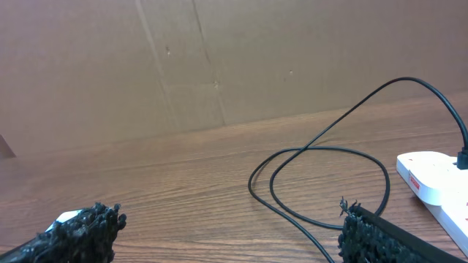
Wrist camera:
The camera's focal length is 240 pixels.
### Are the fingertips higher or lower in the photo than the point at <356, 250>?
Higher

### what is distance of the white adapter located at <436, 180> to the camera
~27.3 cm

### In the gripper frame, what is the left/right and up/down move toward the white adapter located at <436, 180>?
Right: 23.7 cm / down: 9.5 cm

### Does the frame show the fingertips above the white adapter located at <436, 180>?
No

